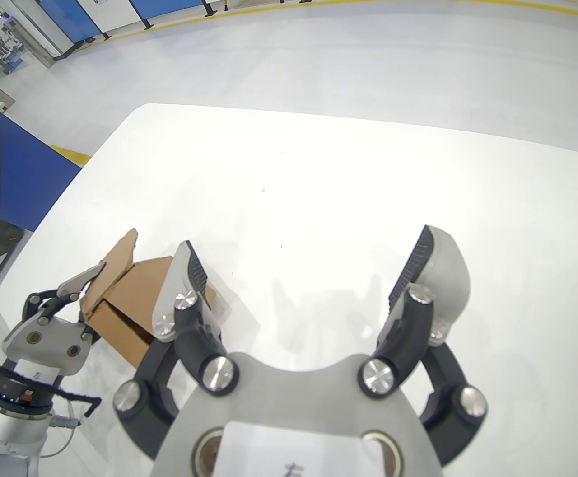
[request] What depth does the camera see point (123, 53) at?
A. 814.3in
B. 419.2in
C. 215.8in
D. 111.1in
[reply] D
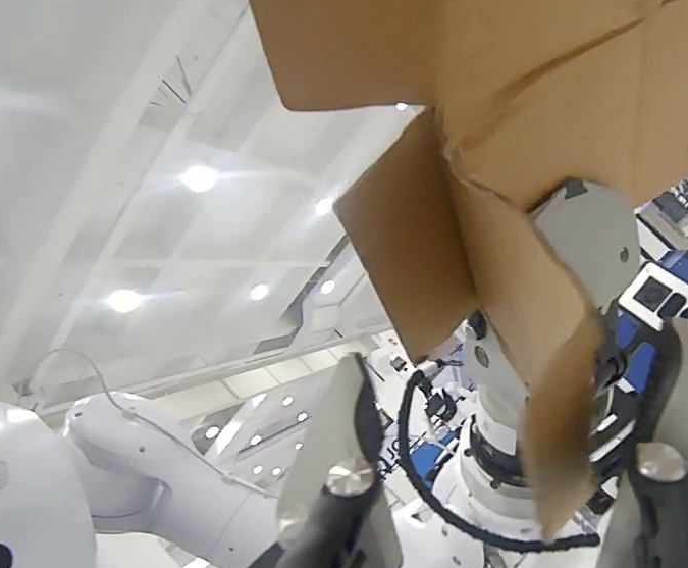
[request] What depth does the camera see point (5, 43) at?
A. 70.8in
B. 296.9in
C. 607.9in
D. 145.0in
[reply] D
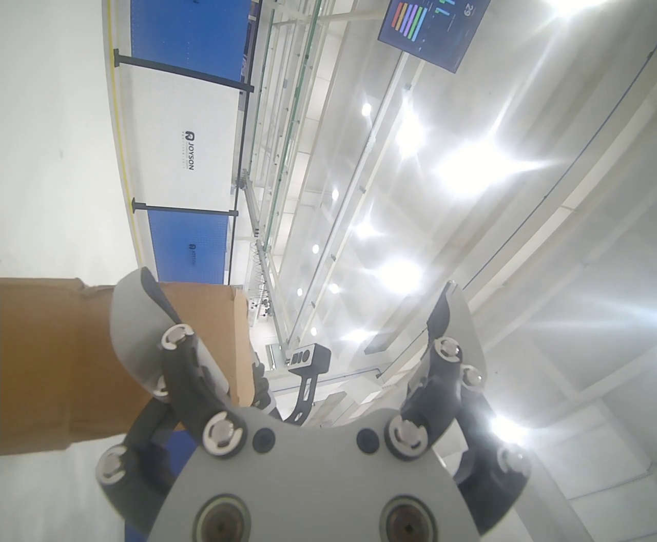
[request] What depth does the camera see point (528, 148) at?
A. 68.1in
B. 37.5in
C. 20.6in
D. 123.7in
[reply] D
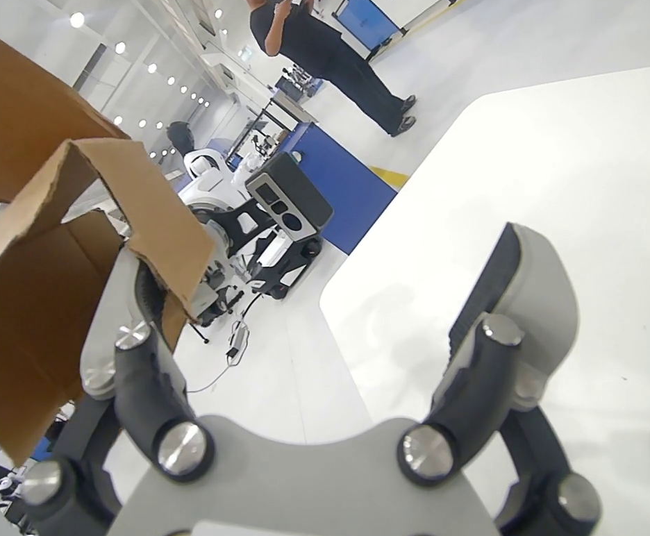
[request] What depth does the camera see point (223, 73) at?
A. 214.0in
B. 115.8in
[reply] A
